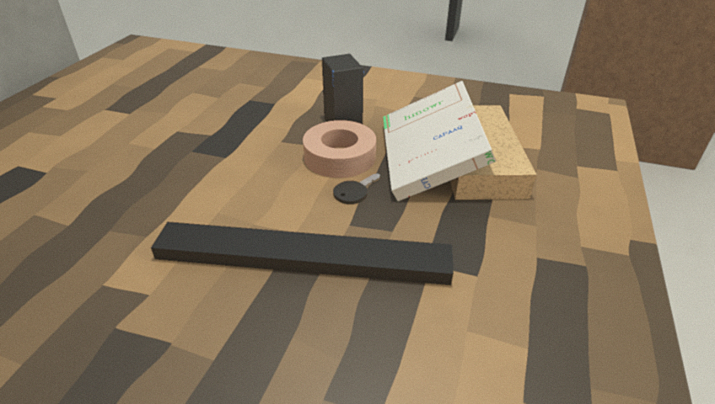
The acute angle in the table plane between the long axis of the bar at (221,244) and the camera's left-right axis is 7°.
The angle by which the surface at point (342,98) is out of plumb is 0°.
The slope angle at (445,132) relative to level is 27°.
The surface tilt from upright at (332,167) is 0°.
